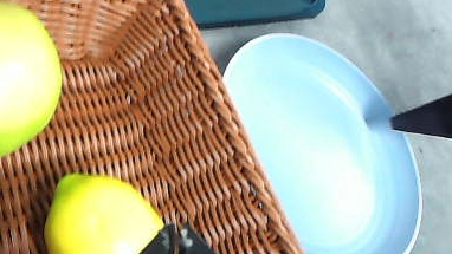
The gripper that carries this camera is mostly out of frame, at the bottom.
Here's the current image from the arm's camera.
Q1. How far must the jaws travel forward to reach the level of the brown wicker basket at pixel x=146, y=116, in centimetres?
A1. 21.8 cm.

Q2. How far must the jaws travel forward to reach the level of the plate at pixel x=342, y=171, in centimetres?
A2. 29.5 cm.

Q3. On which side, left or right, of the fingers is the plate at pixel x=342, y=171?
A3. Easy: right.

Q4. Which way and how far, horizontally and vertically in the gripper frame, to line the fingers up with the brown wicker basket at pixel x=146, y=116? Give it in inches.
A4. To center the brown wicker basket at pixel x=146, y=116 on the tool axis, the gripper moves 0.8 in left and 1.6 in down.

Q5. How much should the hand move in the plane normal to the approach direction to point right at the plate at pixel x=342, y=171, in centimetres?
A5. To center the plate at pixel x=342, y=171 on the tool axis, the gripper moves 13.8 cm right and 11.5 cm down.

